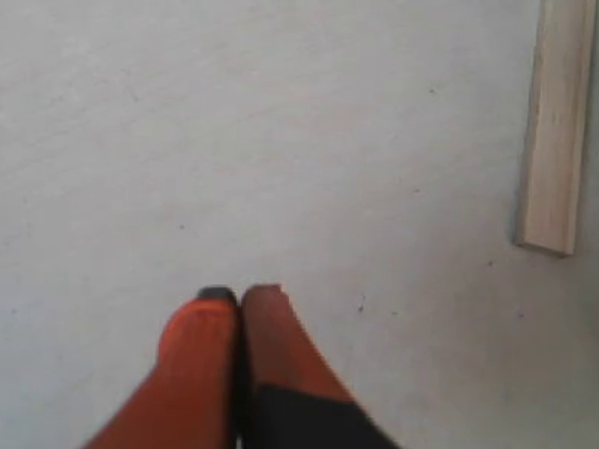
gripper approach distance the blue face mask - Can't see any blue face mask
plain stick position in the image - <554, 104>
